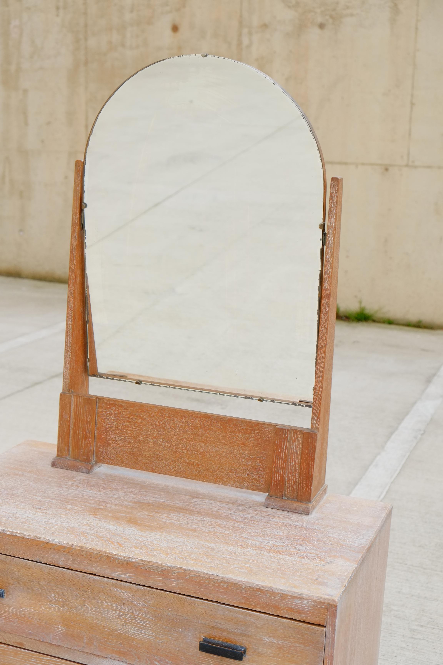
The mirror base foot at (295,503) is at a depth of 2.15 metres.
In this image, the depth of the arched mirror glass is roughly 2.19 metres.
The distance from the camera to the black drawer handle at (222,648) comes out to 1.89 metres.
